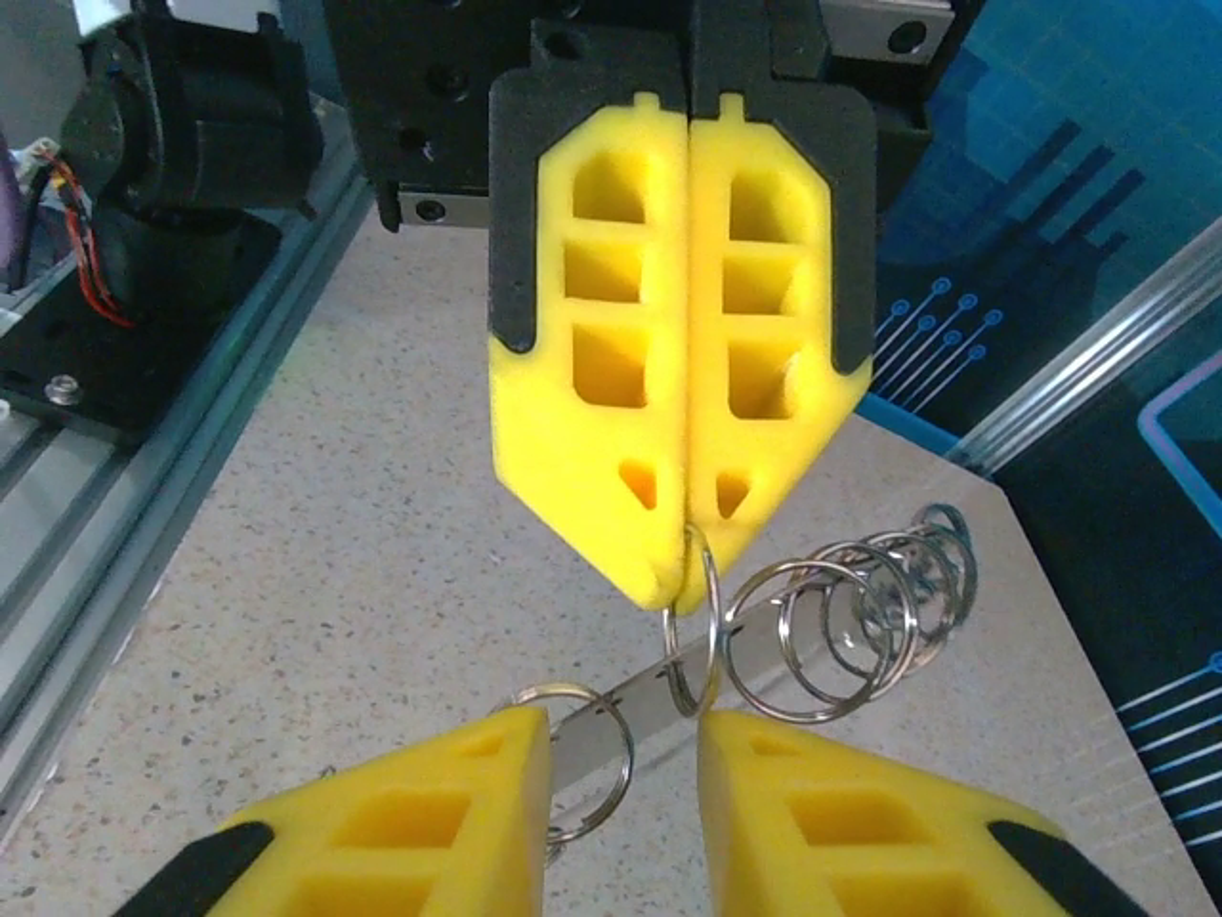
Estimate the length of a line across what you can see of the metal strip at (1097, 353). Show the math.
True span ≈ 5.8 cm
Opposite edges: (1081, 334), (1118, 378)
Apparent span = √((1118 − 1081)² + (378 − 334)²) = 57 px
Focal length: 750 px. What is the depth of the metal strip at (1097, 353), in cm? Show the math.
Depth = focal length × true span / apparent span = 750 × 5.8 / 57 = 76.3 cm
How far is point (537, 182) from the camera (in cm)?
9.4
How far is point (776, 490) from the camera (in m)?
0.10
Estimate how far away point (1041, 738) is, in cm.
54.8
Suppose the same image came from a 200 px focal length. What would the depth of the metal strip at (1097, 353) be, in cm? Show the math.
Depth = focal length × true span / apparent span = 200 × 5.8 / 57 = 20.4 cm
